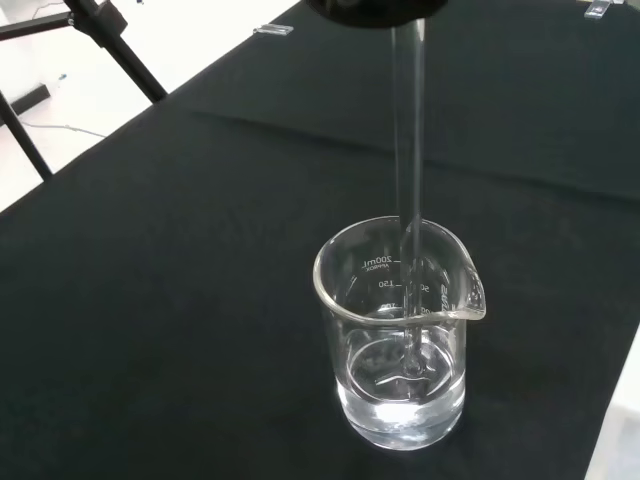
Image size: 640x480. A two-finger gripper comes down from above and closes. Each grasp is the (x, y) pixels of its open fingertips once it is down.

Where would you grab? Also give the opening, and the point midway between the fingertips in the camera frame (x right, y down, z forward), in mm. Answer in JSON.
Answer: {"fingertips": [[305, 349], [495, 338]], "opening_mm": 90, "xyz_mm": [36, 50, 293]}

